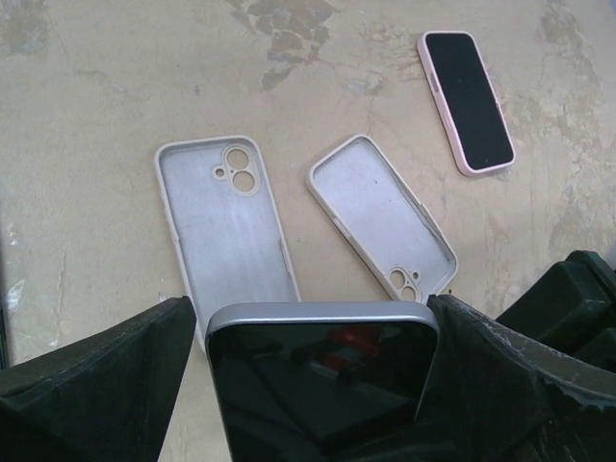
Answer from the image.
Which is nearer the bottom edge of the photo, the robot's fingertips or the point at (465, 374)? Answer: The point at (465, 374) is closer to the bottom edge than the robot's fingertips.
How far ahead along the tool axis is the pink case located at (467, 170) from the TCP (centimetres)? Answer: 23.3 centimetres in the pointing direction.
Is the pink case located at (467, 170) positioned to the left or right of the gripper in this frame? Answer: From what I can see, right.
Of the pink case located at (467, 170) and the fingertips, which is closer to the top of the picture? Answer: The pink case located at (467, 170) is closer to the top edge than the fingertips.
